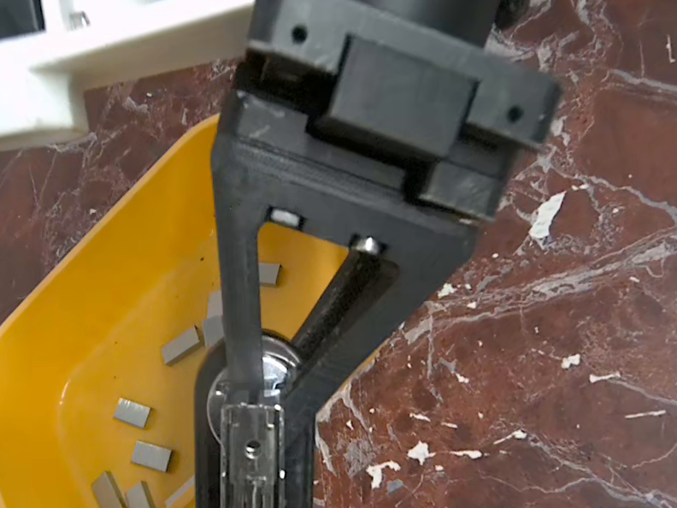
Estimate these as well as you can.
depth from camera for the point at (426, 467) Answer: 11.3 in
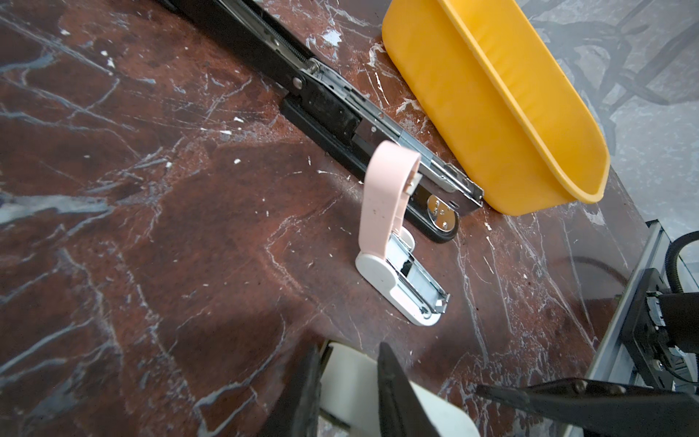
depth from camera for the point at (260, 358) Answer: 4.4 in
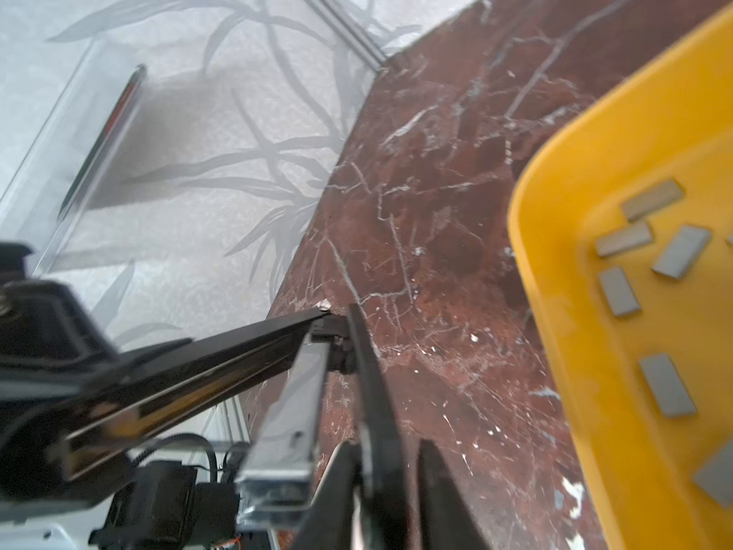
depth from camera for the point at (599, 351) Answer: 6.2 in
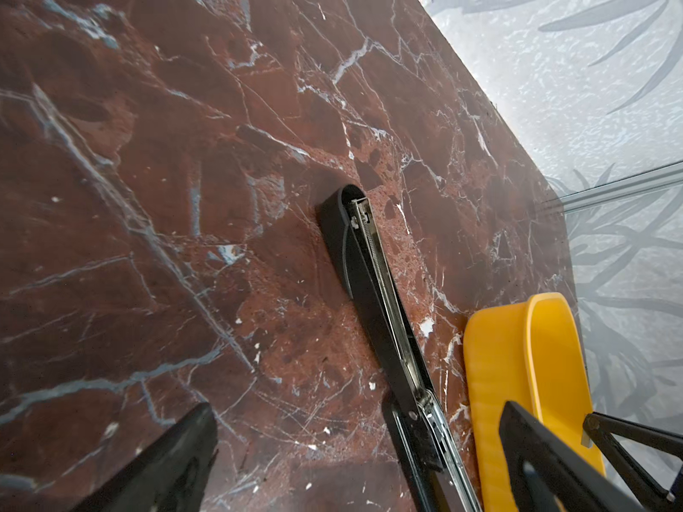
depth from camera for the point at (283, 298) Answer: 6.6 in
